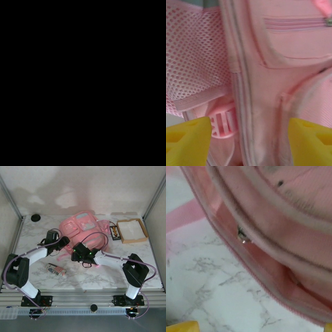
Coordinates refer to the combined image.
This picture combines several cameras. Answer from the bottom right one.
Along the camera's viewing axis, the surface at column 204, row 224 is 20 centimetres out.
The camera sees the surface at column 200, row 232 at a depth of 20 centimetres.
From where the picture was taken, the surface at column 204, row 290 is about 20 centimetres away.
